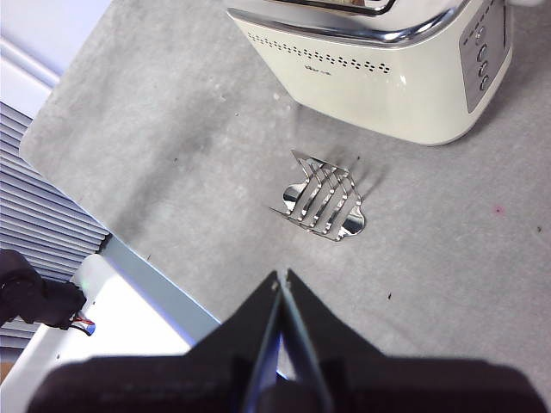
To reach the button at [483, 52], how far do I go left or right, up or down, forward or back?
right by 166 mm / up by 74 mm / forward by 242 mm
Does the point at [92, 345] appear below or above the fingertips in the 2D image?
below
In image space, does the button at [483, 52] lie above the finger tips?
yes
